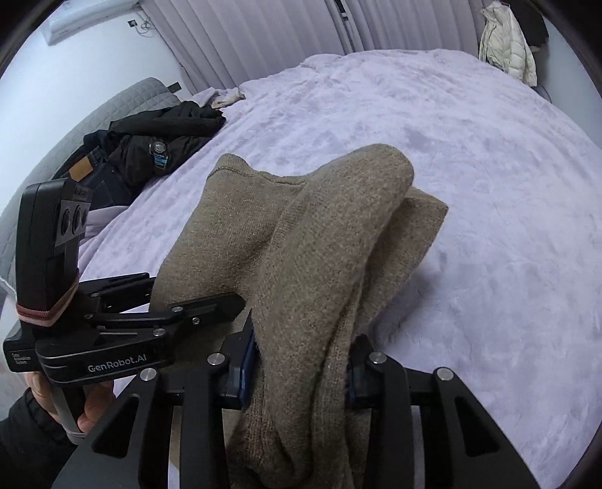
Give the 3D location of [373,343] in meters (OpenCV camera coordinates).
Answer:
(0.055, 0.061, 0.150)

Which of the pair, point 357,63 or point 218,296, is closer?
point 218,296

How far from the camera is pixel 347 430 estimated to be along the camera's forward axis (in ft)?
0.246

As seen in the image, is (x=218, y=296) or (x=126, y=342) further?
(x=218, y=296)

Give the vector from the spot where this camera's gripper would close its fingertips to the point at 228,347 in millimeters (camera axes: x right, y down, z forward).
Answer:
(-29, 1, -42)

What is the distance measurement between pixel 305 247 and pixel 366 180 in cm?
3.4

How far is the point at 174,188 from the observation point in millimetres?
465

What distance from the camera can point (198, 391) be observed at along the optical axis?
61 millimetres

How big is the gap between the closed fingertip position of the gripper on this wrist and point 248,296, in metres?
0.036

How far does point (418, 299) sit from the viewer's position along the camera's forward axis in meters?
0.153

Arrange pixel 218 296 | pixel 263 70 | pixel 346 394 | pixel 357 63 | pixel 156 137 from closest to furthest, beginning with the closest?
1. pixel 346 394
2. pixel 218 296
3. pixel 156 137
4. pixel 357 63
5. pixel 263 70

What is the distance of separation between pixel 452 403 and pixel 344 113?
45.9cm

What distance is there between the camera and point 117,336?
0.277ft

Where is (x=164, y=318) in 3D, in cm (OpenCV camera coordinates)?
(-7.0, 3.3, 10.7)

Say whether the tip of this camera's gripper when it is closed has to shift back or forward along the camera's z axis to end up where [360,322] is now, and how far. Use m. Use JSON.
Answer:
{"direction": "back", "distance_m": 0.035}

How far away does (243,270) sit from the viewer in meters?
0.150

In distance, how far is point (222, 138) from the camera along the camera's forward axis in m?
0.550

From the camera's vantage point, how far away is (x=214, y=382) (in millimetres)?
69

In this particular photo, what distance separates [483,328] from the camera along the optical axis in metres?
0.117

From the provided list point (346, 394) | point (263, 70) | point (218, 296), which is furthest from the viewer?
point (263, 70)

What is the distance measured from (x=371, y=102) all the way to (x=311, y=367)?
0.479m

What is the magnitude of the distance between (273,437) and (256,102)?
88.5 cm

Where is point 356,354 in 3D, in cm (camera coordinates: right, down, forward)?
(2.5, 4.0, 8.6)

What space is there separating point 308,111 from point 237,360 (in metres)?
0.516

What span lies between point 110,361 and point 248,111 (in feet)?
2.577

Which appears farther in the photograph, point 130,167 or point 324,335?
point 130,167

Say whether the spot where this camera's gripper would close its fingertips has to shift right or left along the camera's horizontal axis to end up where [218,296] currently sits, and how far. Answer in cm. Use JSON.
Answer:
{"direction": "left", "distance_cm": 4.9}
